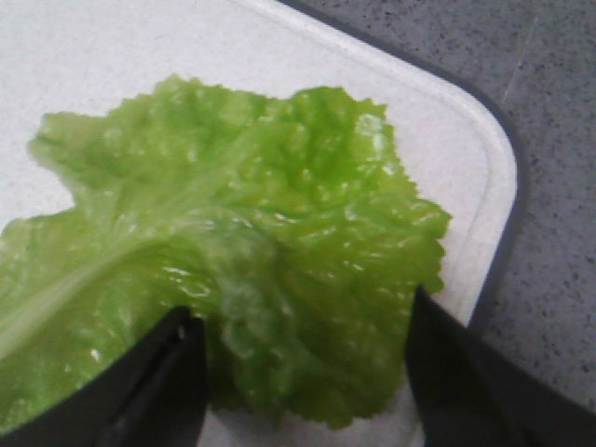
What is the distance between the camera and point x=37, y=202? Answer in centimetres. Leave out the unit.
14.7
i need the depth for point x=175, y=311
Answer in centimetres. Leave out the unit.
10.9
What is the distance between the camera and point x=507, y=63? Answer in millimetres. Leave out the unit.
200
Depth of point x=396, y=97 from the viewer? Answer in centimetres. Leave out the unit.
17.8
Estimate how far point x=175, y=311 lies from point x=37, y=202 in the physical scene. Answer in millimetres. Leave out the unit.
71
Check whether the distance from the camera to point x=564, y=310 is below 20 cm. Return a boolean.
True
